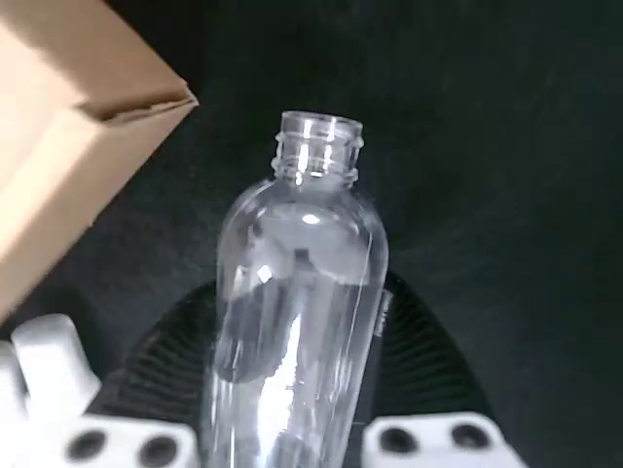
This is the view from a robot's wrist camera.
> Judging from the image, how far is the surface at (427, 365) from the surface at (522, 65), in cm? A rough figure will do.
8 cm
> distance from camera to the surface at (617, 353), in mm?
142 mm
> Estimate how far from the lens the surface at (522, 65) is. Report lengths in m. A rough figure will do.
0.11 m
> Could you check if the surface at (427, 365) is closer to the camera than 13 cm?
Yes
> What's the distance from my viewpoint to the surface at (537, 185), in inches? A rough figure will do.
5 in
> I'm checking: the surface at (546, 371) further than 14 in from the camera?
No
